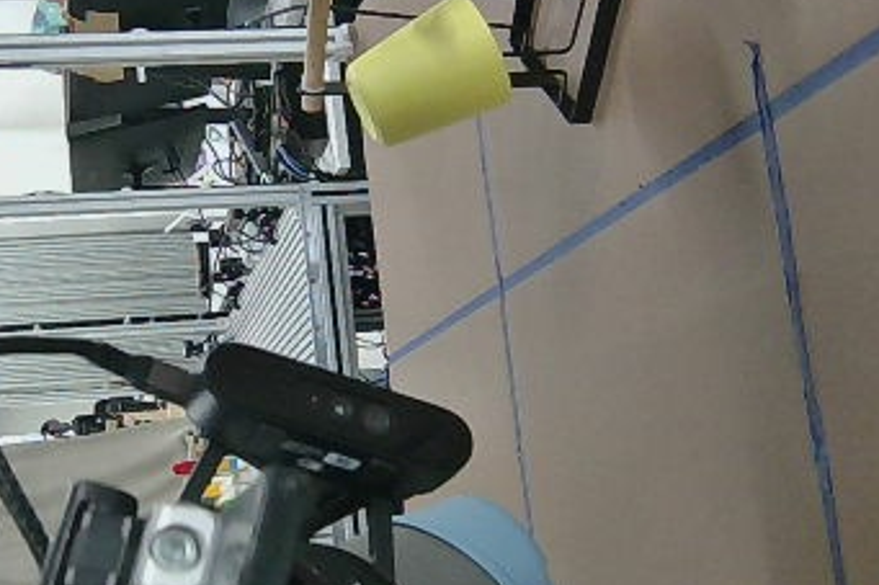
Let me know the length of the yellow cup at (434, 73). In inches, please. about 3.6 in
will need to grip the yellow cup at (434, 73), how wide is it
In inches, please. about 2.5 in
